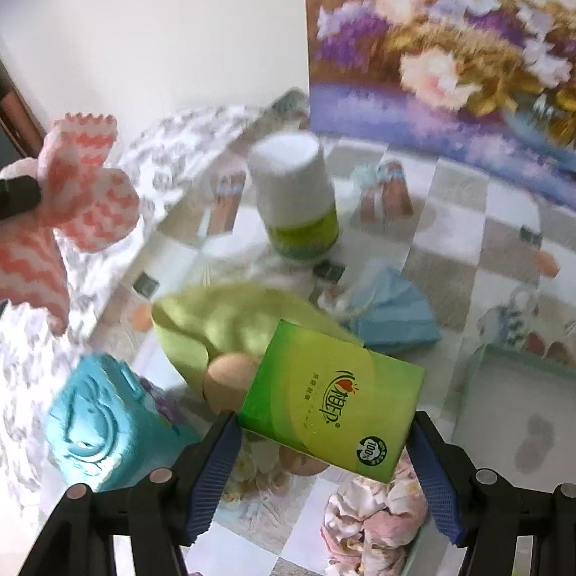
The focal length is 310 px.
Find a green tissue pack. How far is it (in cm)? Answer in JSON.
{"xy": [329, 399], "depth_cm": 10.5}
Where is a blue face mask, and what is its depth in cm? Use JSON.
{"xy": [394, 319], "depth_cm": 18.5}
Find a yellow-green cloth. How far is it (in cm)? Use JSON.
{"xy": [200, 324], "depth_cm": 20.1}
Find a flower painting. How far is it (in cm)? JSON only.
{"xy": [461, 87], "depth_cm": 22.0}
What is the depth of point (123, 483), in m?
0.12
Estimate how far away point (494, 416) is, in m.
0.18
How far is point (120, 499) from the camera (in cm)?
6.4
